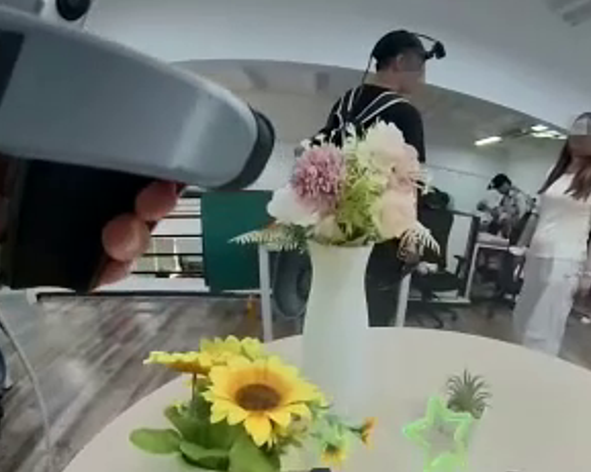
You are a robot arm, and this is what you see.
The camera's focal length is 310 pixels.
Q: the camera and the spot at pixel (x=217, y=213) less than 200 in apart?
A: yep
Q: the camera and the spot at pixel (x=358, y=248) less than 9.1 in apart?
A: nope
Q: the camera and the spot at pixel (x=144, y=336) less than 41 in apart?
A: nope
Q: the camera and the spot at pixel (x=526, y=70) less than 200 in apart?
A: yep
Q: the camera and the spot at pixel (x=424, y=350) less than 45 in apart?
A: yep
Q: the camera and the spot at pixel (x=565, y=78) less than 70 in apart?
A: nope
